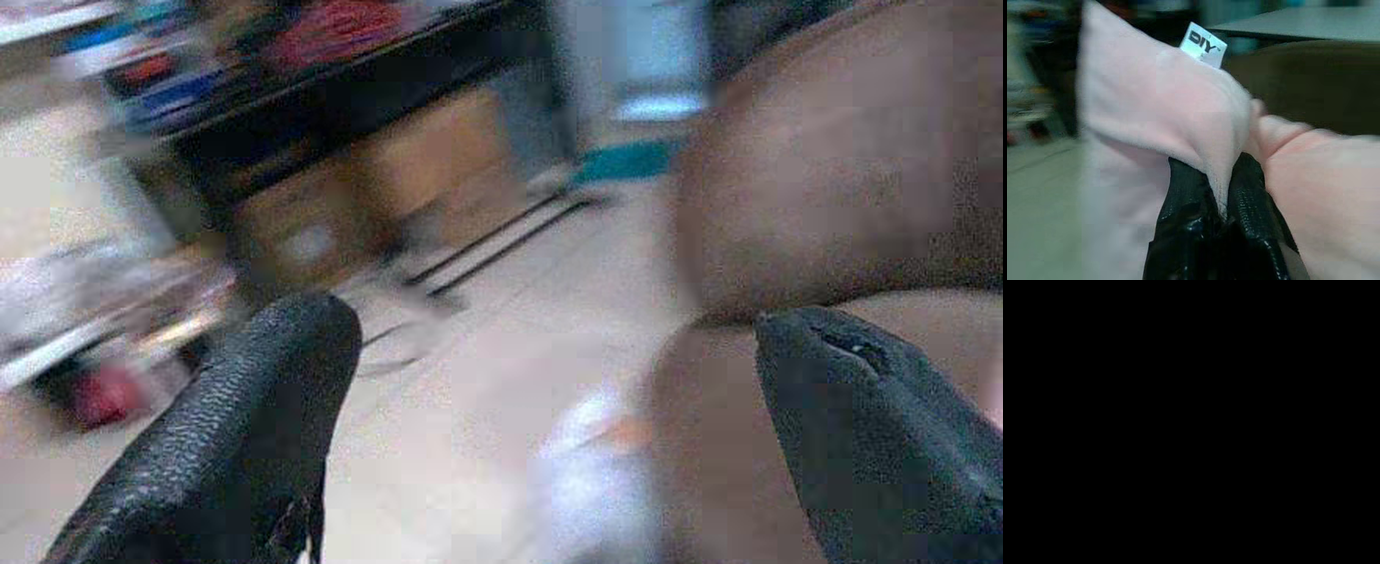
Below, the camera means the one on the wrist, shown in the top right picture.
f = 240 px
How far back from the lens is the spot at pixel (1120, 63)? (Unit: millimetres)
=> 122
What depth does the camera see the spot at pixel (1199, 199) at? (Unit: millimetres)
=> 62
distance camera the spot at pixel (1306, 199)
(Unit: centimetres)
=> 9.9
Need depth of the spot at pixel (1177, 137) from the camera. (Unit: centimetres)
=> 8.0
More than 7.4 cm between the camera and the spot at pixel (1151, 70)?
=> Yes
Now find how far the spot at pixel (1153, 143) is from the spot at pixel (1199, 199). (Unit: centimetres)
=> 3.6
